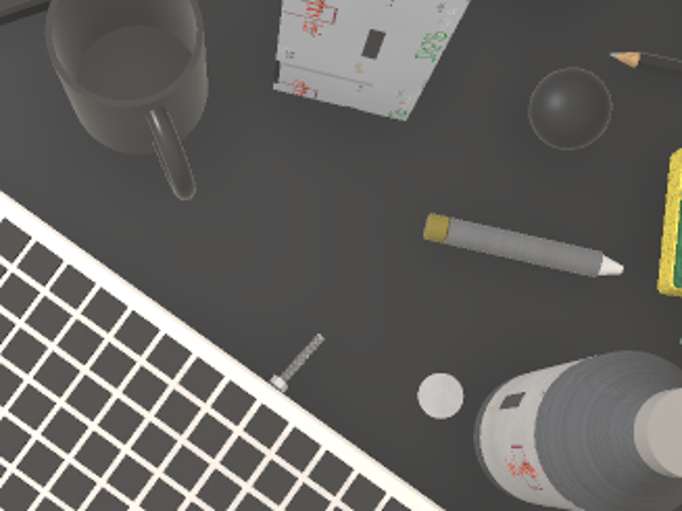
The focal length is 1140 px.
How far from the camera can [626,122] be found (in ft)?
1.952

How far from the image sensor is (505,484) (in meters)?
0.530

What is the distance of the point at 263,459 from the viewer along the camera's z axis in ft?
1.754

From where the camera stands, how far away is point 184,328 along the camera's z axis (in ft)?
1.777

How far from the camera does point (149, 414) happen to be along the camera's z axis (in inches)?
20.99

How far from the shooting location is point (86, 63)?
569 millimetres
